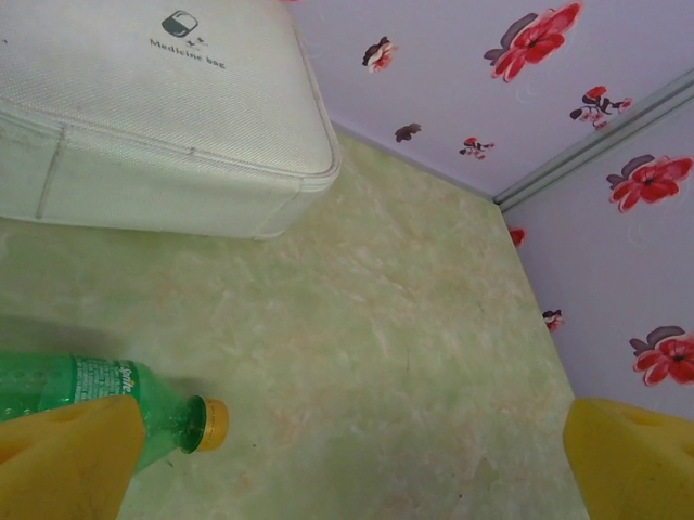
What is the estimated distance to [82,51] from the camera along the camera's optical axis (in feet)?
0.785

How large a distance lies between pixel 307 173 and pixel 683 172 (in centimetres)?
63.2

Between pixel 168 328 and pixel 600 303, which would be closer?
pixel 168 328

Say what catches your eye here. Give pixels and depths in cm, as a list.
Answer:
- box (162, 108): 25.9 cm

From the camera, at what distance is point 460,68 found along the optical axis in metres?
0.553

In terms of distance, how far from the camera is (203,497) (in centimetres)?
25.9

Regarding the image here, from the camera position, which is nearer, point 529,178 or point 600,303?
point 600,303

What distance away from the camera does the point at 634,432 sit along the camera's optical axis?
0.074 meters

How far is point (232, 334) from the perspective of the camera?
324 mm

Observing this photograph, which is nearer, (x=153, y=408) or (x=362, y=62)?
(x=153, y=408)

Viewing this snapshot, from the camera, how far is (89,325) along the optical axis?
0.263m

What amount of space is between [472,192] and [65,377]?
2.361ft

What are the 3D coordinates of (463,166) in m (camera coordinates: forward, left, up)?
(0.739, -0.202, 0.162)

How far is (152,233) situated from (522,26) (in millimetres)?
487

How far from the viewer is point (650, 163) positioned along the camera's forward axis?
0.679 metres

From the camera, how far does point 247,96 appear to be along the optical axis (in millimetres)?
316

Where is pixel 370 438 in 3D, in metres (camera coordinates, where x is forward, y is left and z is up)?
(0.361, -0.020, -0.152)

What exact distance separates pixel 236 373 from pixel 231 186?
0.134 meters
